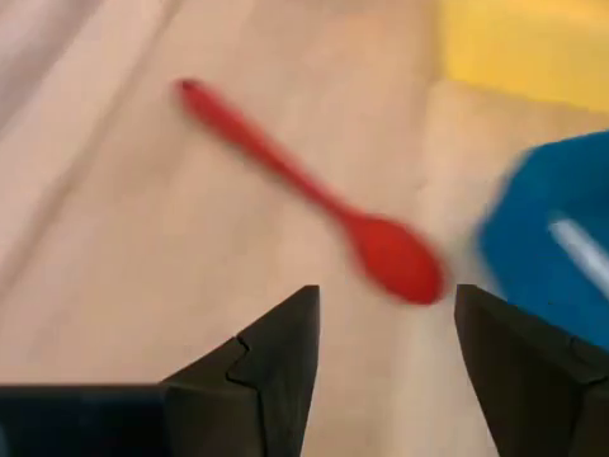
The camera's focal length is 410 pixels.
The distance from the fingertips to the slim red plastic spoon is 0.142 meters.
